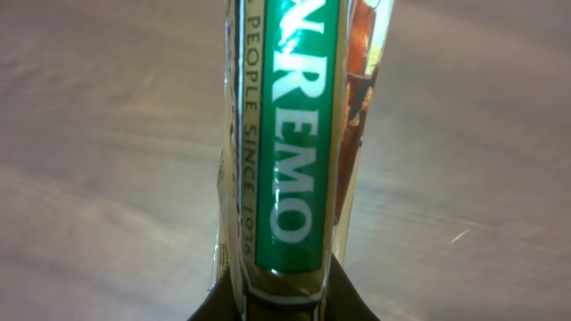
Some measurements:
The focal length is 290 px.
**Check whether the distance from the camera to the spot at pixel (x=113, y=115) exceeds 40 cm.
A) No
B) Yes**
A

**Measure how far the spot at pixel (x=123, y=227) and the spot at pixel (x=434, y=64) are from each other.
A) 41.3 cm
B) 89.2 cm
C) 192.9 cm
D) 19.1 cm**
A

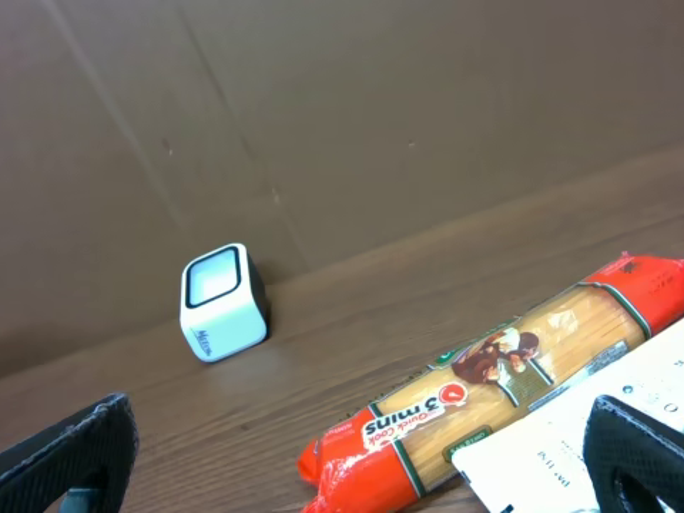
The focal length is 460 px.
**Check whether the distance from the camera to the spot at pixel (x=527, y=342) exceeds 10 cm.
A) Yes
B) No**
A

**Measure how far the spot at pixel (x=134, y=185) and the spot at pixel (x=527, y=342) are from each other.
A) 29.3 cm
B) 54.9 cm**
B

